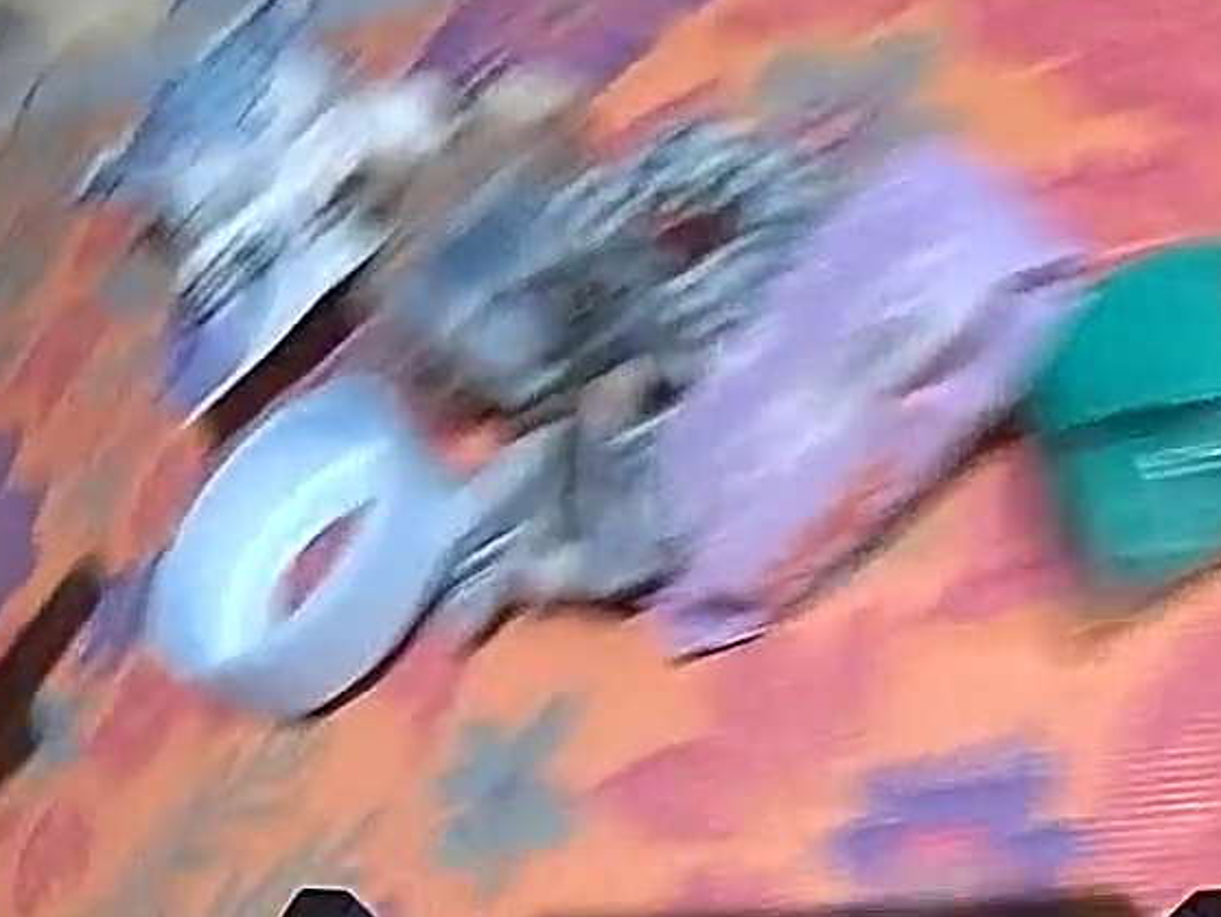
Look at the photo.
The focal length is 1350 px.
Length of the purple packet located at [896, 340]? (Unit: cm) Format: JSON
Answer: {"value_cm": 8.9}
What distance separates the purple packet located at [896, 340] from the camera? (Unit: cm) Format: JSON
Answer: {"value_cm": 19.4}
